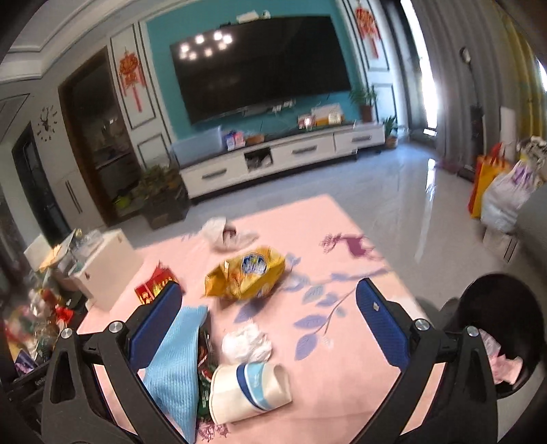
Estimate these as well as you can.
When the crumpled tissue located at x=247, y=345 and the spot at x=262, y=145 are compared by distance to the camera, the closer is the crumpled tissue located at x=247, y=345.
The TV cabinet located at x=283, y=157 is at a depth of 183 cm.
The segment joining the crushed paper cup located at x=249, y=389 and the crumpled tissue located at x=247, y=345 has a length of 6 cm.
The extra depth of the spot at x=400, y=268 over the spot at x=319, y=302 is 46 cm.
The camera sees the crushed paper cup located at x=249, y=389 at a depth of 17 cm.
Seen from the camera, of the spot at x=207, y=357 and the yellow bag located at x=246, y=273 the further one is the yellow bag located at x=246, y=273.
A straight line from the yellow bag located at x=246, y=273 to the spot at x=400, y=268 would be 75 cm long.
